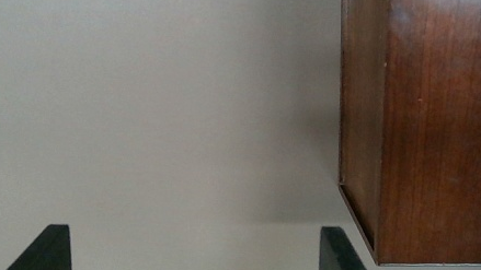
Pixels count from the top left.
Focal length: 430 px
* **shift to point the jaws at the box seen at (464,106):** 261 mm right / 20 mm up
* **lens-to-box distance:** 436 mm
